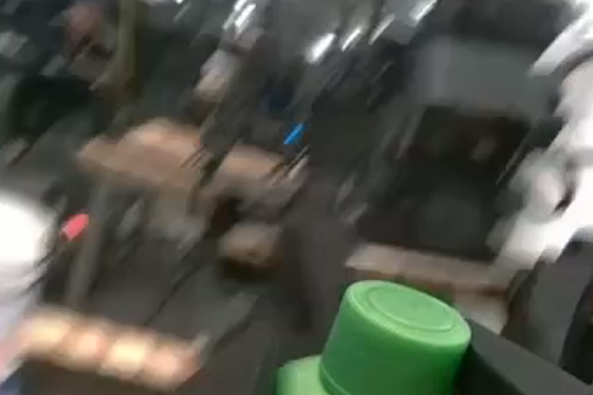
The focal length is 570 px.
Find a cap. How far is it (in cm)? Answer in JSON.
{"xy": [399, 341], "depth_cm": 8.6}
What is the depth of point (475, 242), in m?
0.228
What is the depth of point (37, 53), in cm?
406.8
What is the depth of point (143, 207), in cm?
305.0
